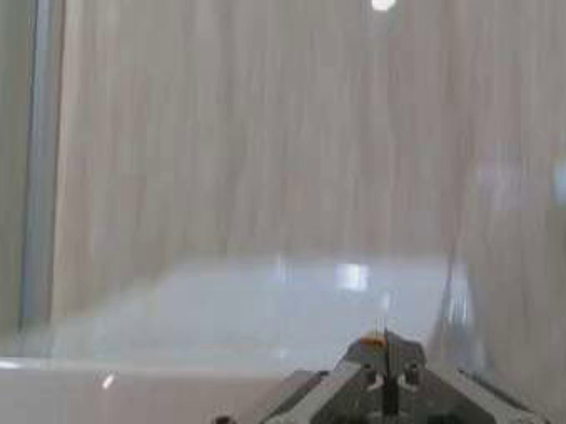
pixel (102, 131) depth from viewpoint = 98.1 cm
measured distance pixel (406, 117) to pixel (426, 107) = 3.3 cm
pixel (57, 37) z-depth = 100.4 cm
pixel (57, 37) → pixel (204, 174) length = 32.8 cm
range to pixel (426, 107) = 82.8 cm
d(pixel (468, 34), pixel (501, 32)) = 5.1 cm
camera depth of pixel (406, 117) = 83.6 cm
